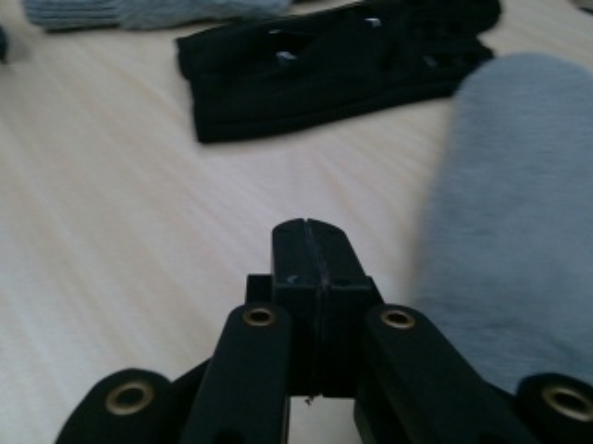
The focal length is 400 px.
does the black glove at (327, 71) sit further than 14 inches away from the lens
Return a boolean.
false

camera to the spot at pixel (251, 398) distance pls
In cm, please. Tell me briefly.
The spot at pixel (251, 398) is at a depth of 5.4 centimeters.

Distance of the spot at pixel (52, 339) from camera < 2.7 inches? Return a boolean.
false

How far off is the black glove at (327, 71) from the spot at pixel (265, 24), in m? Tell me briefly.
From the spot at pixel (265, 24) to the black glove at (327, 71) it is 0.046 meters.

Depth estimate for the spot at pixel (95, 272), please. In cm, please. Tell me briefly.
The spot at pixel (95, 272) lies at roughly 17.0 centimeters from the camera.

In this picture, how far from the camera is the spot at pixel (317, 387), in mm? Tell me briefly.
From where the picture was taken, the spot at pixel (317, 387) is about 82 millimeters away.

